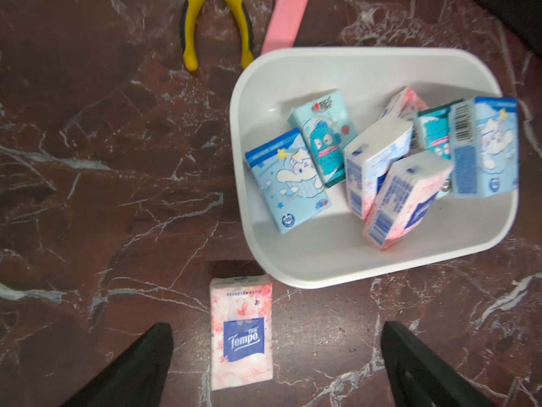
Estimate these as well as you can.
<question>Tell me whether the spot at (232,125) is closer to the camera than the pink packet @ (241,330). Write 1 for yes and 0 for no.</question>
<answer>1</answer>
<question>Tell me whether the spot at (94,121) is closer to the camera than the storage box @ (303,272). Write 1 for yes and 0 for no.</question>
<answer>0</answer>
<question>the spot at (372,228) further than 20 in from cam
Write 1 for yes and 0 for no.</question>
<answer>0</answer>
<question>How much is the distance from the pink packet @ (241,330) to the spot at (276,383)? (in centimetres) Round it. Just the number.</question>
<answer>8</answer>
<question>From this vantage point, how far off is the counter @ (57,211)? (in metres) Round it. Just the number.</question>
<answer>0.19</answer>
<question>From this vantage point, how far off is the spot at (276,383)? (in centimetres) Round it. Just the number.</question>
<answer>22</answer>
